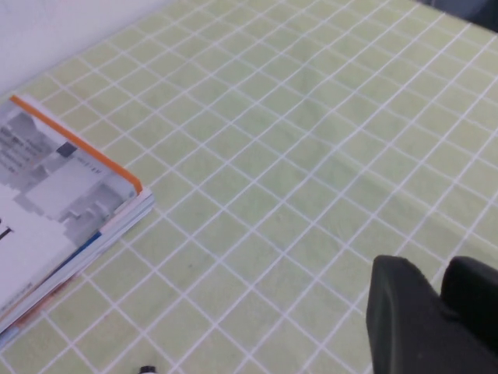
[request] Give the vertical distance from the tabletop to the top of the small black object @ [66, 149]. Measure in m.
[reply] 0.060 m
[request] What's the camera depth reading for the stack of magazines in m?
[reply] 0.421 m
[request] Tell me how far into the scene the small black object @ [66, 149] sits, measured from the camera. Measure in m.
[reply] 0.459 m
